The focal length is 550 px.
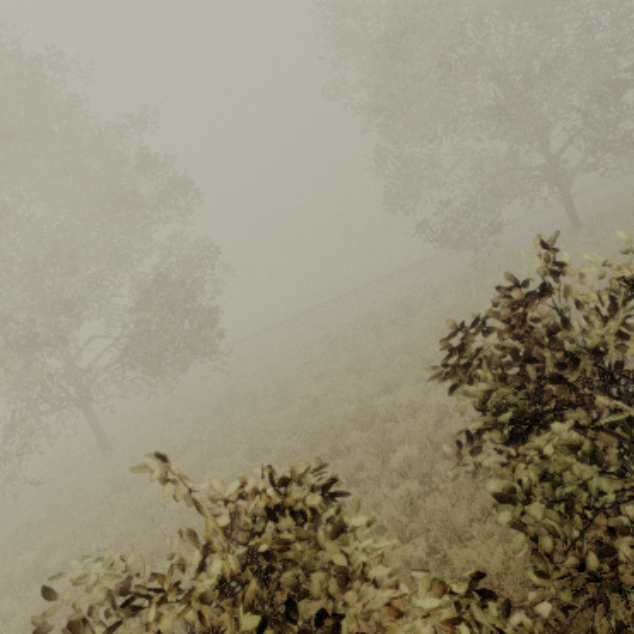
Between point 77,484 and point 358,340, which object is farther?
point 358,340

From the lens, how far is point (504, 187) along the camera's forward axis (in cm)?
2739

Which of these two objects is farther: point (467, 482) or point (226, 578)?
point (467, 482)

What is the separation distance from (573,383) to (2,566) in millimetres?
12868

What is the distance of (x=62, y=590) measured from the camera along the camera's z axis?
985 centimetres

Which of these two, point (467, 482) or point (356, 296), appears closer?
point (467, 482)

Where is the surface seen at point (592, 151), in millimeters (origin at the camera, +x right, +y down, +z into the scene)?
(12346, -7669, 25386)

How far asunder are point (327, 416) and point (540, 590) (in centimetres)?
740

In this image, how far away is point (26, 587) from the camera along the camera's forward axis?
11.3 metres

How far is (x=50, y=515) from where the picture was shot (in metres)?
15.0

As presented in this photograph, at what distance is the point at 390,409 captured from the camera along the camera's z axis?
12362 millimetres

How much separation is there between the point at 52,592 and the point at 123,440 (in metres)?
18.9

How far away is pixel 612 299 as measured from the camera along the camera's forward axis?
471 centimetres

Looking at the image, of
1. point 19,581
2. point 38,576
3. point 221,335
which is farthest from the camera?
point 221,335

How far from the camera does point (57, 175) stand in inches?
796

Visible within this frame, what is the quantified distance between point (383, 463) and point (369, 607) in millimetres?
7383

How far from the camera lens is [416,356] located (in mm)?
16126

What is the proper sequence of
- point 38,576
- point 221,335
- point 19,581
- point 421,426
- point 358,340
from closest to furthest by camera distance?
point 421,426, point 38,576, point 19,581, point 221,335, point 358,340

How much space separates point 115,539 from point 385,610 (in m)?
9.87

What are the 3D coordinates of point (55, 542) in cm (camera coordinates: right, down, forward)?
(-609, 511, 1294)

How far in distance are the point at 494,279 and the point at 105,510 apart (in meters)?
15.6

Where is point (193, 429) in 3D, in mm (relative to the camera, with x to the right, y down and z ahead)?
(-3929, 3418, 17495)

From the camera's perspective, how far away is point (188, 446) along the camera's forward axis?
51.9 feet
